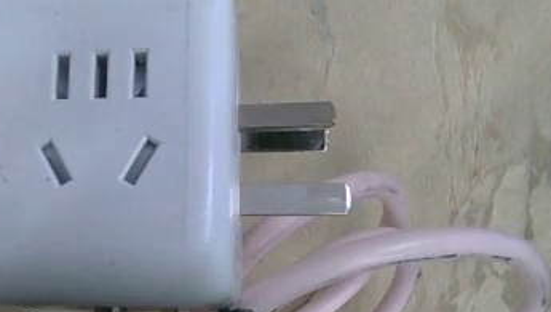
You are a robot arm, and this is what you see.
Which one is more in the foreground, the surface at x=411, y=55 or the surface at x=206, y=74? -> the surface at x=206, y=74
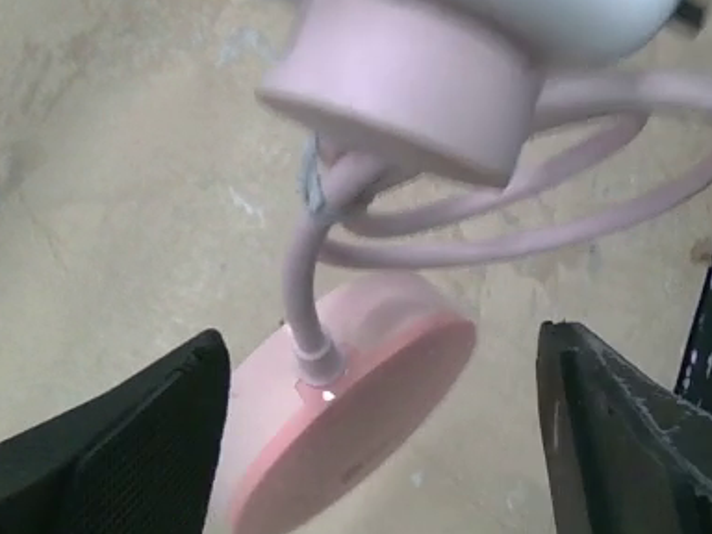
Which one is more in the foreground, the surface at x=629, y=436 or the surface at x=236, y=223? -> the surface at x=629, y=436
